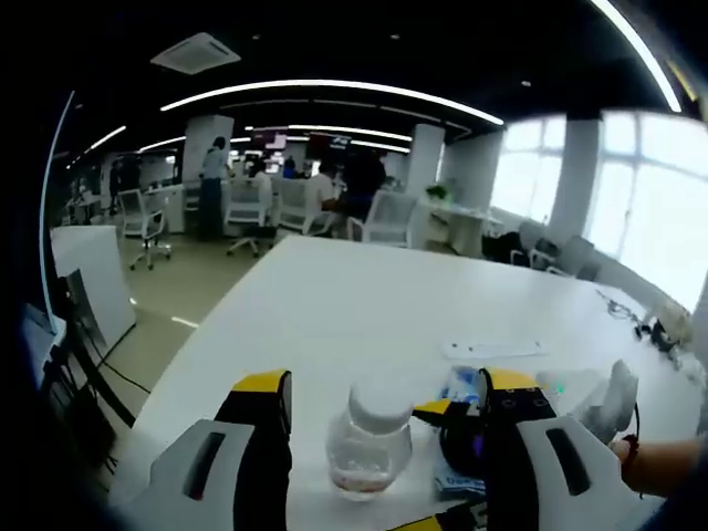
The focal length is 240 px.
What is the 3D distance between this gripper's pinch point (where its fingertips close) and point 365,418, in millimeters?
34

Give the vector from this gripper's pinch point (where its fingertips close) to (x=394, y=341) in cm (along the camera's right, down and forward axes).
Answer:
(3.3, 7.0, 28.3)

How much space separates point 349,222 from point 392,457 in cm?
225.2

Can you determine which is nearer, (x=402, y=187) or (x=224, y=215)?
(x=224, y=215)

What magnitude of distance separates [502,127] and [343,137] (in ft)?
10.628

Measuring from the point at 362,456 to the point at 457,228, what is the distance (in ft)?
13.437

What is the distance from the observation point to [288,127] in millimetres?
2606

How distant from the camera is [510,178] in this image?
3466 millimetres

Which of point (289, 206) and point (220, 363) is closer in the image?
point (220, 363)

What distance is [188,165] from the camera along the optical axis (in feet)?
10.415

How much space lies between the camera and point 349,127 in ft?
16.092

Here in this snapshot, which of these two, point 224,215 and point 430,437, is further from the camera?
point 224,215

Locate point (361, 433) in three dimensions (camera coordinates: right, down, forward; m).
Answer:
(-0.009, 0.084, 0.104)

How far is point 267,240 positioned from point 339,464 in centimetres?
290.9

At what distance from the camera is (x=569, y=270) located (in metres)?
1.598

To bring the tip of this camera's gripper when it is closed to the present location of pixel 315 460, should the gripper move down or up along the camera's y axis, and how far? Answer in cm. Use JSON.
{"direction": "down", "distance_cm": 15.0}

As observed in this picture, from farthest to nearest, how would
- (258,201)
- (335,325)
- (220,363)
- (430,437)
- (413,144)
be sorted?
1. (413,144)
2. (258,201)
3. (335,325)
4. (220,363)
5. (430,437)

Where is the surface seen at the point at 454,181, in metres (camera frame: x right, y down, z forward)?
(1.945, -2.315, 5.430)

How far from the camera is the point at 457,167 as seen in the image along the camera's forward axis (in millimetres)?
5416

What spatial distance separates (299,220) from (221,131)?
370.4 cm

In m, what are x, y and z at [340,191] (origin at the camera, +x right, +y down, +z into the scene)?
(-0.414, -0.908, 2.496)

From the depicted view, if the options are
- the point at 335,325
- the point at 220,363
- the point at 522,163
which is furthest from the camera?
the point at 522,163

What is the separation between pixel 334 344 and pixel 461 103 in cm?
441.5

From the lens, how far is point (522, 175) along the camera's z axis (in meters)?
3.130

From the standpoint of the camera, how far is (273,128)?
2.551 meters

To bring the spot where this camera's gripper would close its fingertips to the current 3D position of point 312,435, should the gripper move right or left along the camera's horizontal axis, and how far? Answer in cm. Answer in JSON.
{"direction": "left", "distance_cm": 7.2}

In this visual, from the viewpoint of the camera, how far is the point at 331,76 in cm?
296.9
